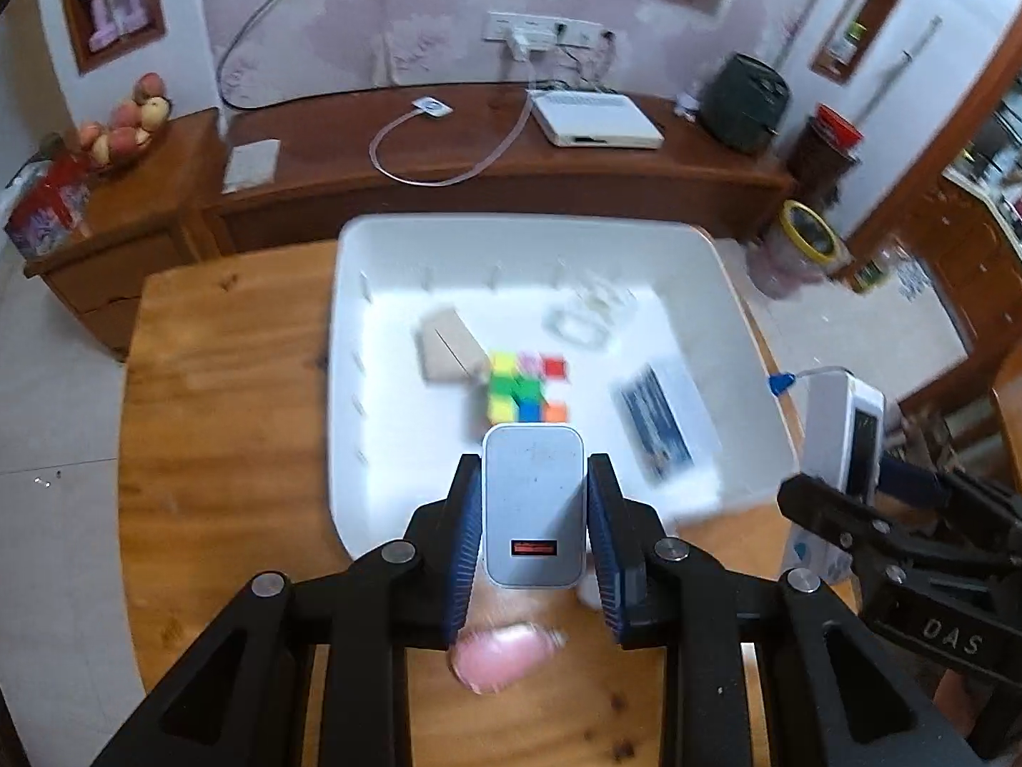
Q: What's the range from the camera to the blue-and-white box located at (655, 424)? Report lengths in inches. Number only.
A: 13
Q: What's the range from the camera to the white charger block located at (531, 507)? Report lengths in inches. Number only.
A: 4
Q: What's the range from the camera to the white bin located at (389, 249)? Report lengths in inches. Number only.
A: 13
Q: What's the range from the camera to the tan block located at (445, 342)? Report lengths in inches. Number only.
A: 13
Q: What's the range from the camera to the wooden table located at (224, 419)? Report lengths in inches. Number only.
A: 11
